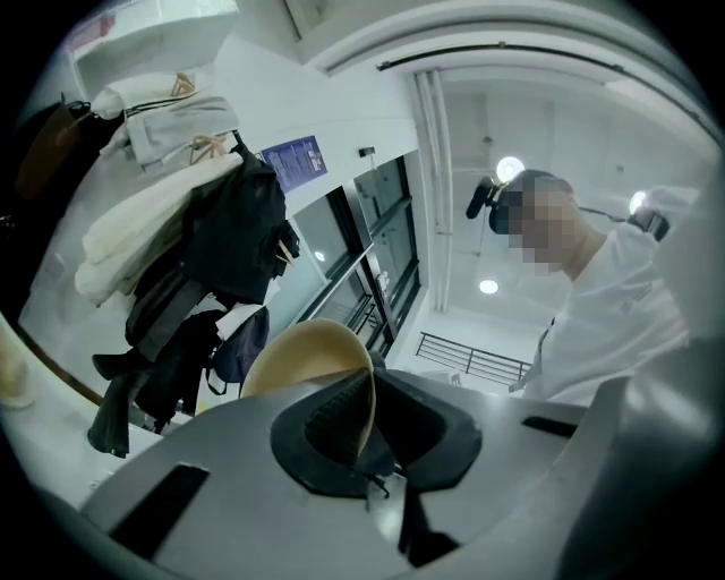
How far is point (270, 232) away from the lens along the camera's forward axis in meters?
0.629

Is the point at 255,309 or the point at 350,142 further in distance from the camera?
the point at 350,142

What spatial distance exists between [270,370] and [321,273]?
1772 millimetres

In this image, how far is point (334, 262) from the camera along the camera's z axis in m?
2.065

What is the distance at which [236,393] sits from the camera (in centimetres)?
62.7

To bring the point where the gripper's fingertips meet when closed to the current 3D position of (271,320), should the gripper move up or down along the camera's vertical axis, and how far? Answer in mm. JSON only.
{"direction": "down", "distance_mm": 237}

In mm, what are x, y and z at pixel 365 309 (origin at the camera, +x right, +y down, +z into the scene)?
(-12, 328, 2568)

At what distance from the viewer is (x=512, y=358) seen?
355.7 cm

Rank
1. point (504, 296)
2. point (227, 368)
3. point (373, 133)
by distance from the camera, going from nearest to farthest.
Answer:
point (227, 368), point (373, 133), point (504, 296)

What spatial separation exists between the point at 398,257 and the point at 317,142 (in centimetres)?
280.4

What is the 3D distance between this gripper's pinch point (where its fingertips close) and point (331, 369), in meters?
0.042

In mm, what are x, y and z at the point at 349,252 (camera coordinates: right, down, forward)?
(-221, -482, 2240)

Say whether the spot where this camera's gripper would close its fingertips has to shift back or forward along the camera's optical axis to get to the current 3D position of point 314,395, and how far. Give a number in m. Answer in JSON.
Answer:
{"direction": "back", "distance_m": 0.044}

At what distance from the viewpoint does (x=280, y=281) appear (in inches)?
56.68

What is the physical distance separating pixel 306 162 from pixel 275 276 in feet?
2.789

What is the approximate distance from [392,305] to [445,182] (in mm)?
2720

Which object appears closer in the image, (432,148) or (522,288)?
(432,148)

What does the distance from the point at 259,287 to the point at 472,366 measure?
5064mm

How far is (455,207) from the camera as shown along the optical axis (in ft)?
11.208

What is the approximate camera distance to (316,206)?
1.649m

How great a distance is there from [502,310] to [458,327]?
4.886ft

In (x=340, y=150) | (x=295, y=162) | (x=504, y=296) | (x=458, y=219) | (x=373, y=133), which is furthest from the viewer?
(x=504, y=296)

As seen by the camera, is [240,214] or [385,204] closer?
[240,214]

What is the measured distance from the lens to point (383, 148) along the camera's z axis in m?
1.676

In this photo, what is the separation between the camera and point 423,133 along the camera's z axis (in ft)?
7.559

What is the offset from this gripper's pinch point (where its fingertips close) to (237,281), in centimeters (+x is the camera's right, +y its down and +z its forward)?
(-44.0, -7.6, 38.6)

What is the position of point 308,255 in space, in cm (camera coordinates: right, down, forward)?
(-57.7, -33.0, 165.5)
